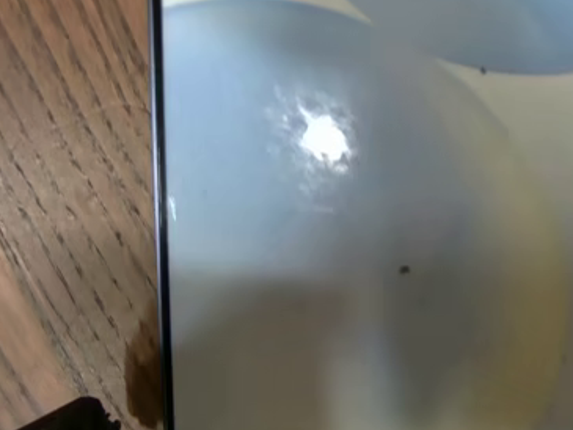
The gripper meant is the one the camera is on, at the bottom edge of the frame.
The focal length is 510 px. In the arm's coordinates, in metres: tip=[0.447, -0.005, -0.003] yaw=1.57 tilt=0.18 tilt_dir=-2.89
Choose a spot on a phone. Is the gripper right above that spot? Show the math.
Phone: pixel (412, 110)
Spot straight below the gripper: (354, 427)
Offset right in the image ≈ 0.009 m
Offset up in the image ≈ 0.058 m
Image right, in the arm's axes = (cos(yaw), sin(yaw)) = (cos(1.57), sin(1.57)) = (0.001, 1.000)
Image up, in the arm's axes = (-sin(yaw), cos(yaw)) = (-1.000, 0.001)
Move = offset right * image right + offset up * image up = 0.009 * (0.001, 1.000) + 0.058 * (-1.000, 0.001) = (-0.058, 0.009) m
New position = tip + move = (0.447, -0.005) + (-0.058, 0.009) = (0.389, 0.004) m
Length of the move = sqrt((-0.058)^2 + 0.009^2) = 0.059 m
Lined up (within 0.02 m)? 0.059 >= 0.02, so no
